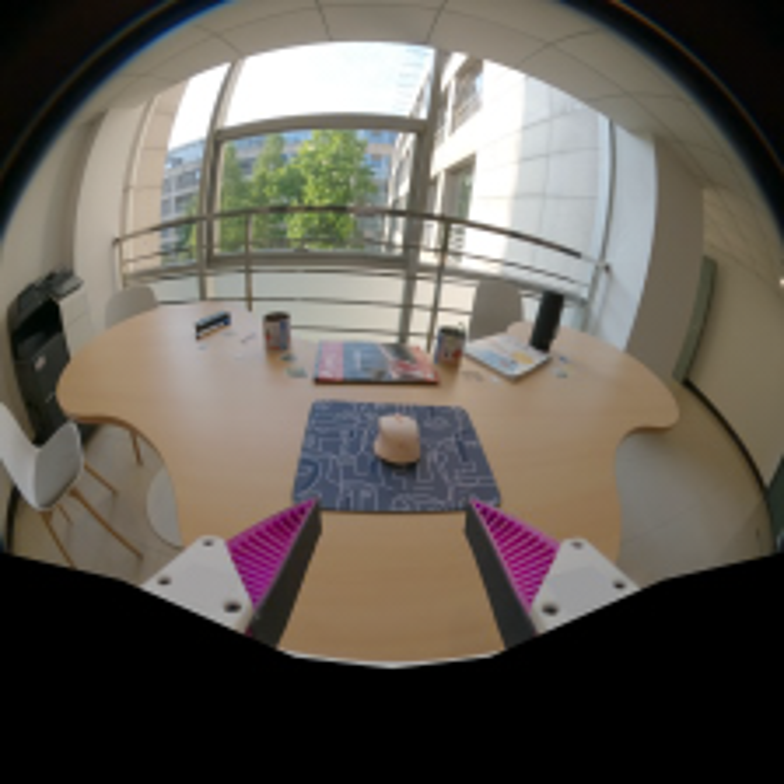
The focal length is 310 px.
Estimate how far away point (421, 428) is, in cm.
54.4
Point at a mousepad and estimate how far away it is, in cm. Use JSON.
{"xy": [337, 467], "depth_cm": 44.5}
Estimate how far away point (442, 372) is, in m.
0.744
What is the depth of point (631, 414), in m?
0.677
